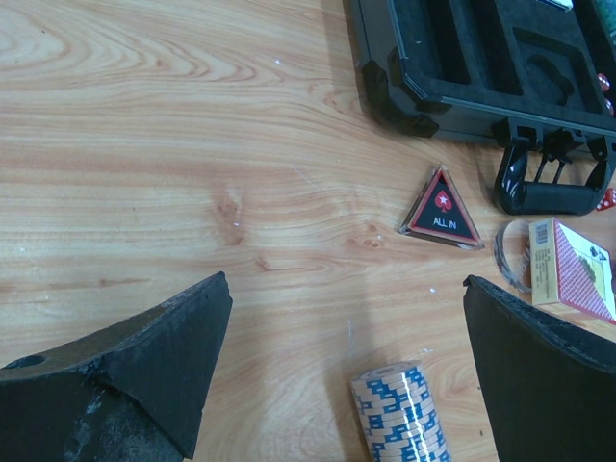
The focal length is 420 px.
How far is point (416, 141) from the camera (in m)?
0.313
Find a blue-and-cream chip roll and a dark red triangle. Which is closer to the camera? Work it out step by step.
Blue-and-cream chip roll: pixel (401, 414), depth ≈ 20.0 cm
Dark red triangle: pixel (442, 209), depth ≈ 29.5 cm
Comparison: 20.0 < 29.5
Closer: blue-and-cream chip roll
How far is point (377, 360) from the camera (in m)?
0.245
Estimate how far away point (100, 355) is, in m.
0.077
